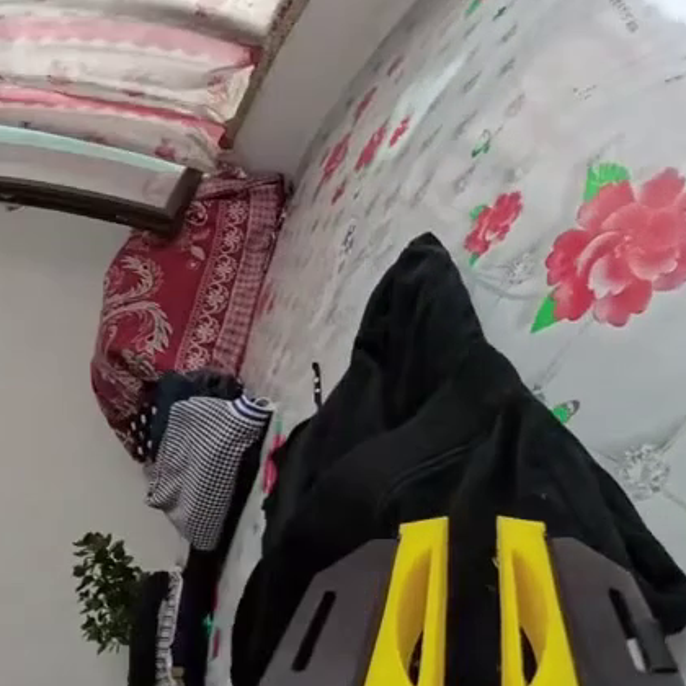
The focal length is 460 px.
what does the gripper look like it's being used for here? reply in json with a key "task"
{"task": "picking up or handling a black garment"}
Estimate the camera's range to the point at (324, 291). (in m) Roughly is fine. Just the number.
0.9
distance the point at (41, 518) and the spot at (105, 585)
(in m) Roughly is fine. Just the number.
0.5
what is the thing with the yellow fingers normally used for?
it's a gripper, used for grabbing and holding things.
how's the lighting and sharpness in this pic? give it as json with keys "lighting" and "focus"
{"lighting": "bright, with some glare at the top right", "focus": "a bit soft"}
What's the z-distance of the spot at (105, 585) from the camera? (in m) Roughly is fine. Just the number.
1.2
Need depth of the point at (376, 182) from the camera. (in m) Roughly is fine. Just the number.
0.9
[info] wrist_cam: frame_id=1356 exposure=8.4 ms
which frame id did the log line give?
frame id 1356
